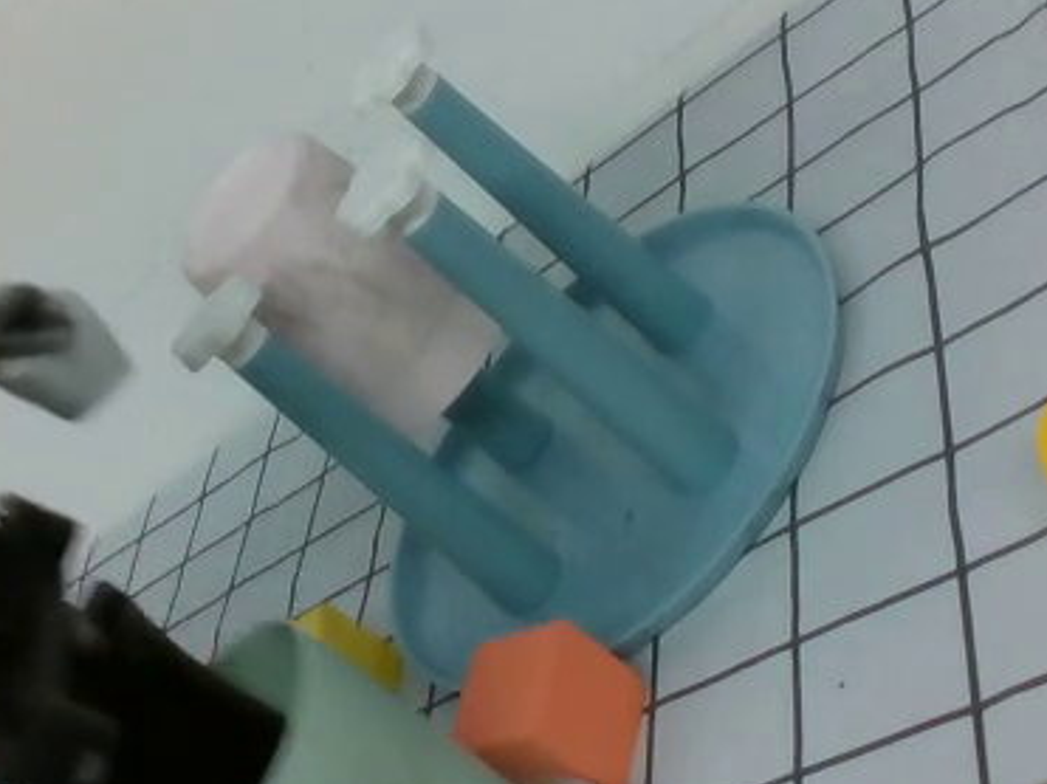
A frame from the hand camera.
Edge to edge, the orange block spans 4.4 centimetres.
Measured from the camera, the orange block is 40.5 centimetres away.
